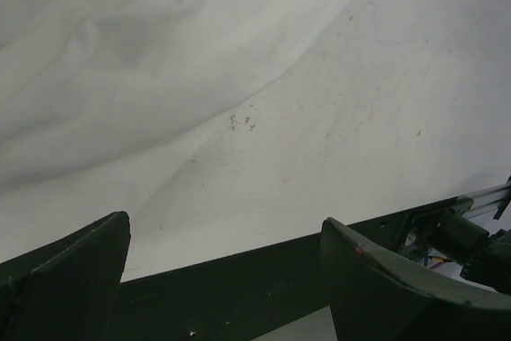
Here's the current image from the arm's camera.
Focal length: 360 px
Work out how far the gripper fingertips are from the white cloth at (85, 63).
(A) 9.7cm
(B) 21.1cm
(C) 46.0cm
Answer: A
